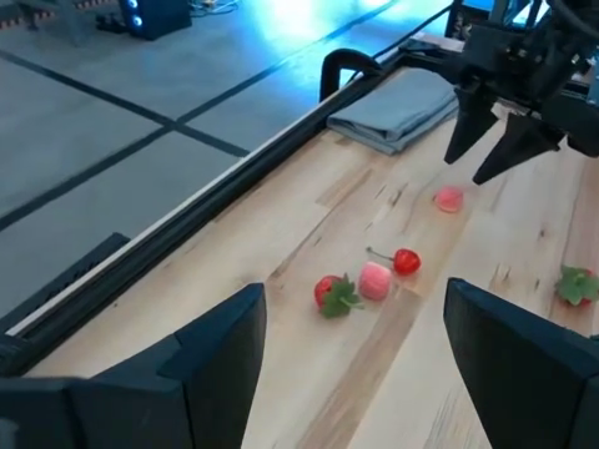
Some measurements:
Horizontally, relative to the cherry at (407, 261), is the black rail at (286, 137) left or right in the picture?
1. right 2. left
2.
As seen in the frame, should the black rail at (286, 137) be carried up or down to reach the cherry at (407, 261)?
1. down 2. up
1.
Imagine the robot picked up the strawberry at (335, 296) and placed it at the black rail at (286, 137). Would it have moved the object closer to the camera or farther from the camera?
1. closer 2. farther
2.
